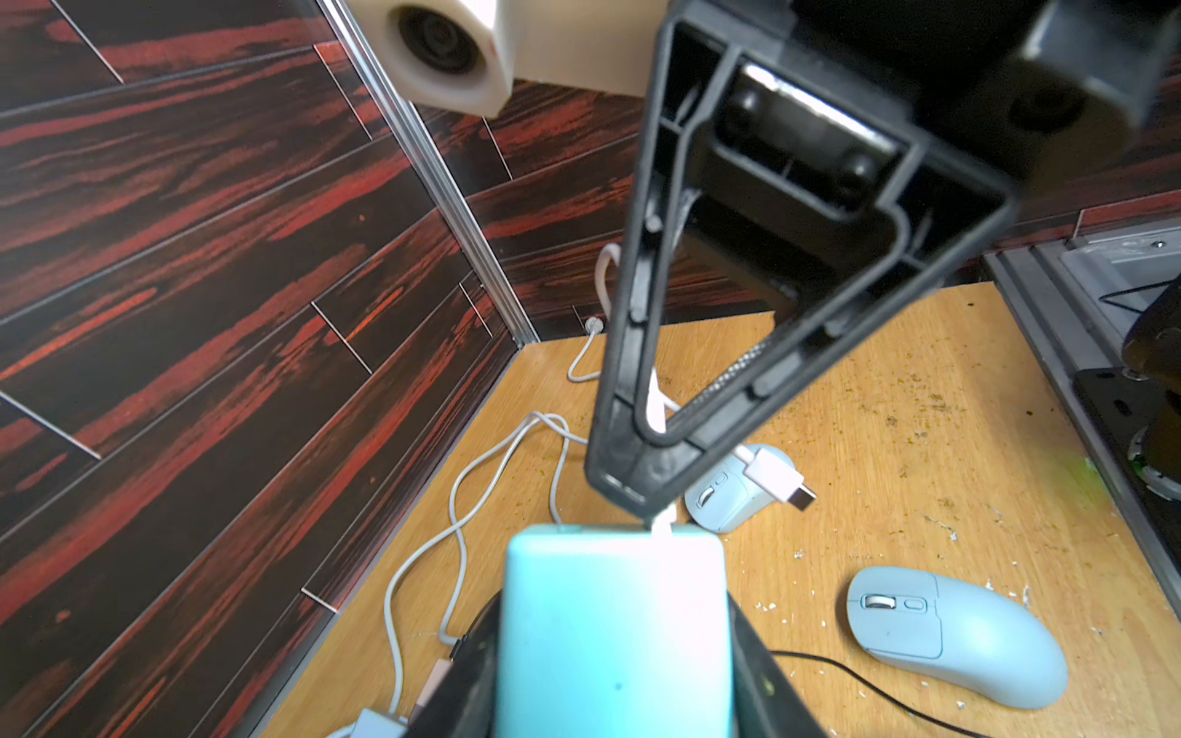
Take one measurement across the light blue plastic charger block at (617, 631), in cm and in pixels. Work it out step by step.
Actual size ≈ 3.7 cm
Edge pixels: (500, 631), (729, 631)
Size in the image = 729 - 500 = 229 px
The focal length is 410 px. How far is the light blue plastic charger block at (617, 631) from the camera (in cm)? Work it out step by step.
Distance from the camera = focal length · actual size / size in the image = 410 · 3.7 / 229 = 6.6 cm
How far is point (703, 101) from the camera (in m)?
0.08
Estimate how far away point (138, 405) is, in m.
0.37
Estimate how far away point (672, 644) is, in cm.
6.4
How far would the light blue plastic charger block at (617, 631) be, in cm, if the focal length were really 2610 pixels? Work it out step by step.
Distance from the camera = focal length · actual size / size in the image = 2610 · 3.7 / 229 = 42.2 cm
